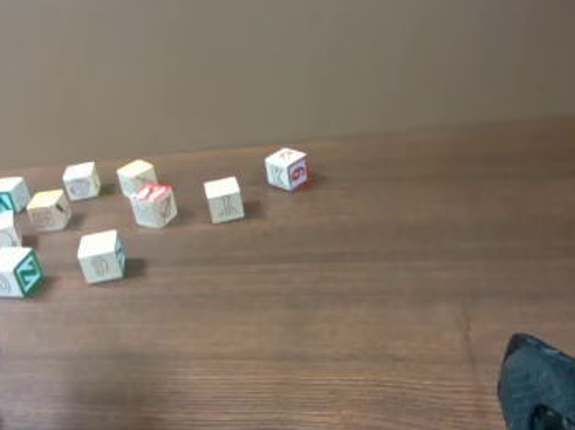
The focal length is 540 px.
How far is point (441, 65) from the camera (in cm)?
57.4
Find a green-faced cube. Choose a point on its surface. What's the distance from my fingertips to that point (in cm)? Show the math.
Where the fingertips would meet: pixel (240, 359), depth ≈ 9.5 cm
Green-faced cube: pixel (12, 268), depth ≈ 42.4 cm
Forward = object depth − fingertip depth = 42.4 − 9.5 = 32.9 cm
Right of the fingertips ≈ -18.1 cm
Down from the fingertips ≈ 5.0 cm
Straight-line distance = √(forward² + right² + down²) = √(32.9² + (-18.1)² + 5.0²) = 37.9 cm
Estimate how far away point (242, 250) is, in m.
0.45
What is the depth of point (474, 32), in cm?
55.4
